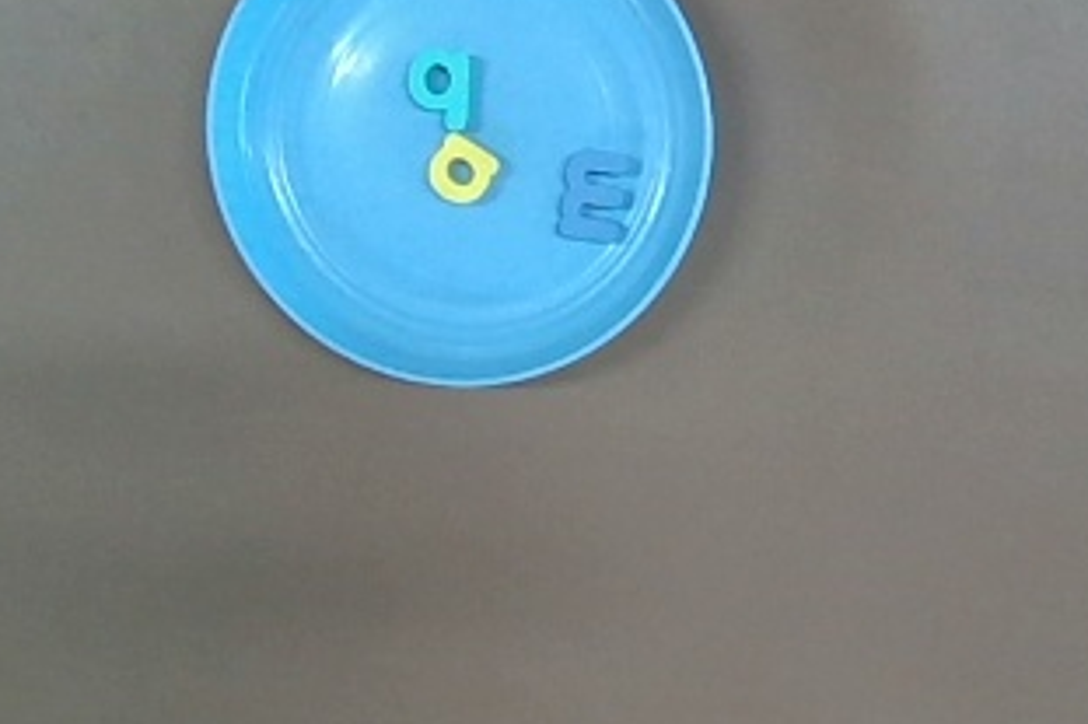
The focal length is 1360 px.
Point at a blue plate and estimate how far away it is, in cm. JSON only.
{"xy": [330, 243], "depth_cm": 55.5}
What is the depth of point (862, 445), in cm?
57.4
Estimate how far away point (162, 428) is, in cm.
57.2
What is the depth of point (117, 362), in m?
0.568
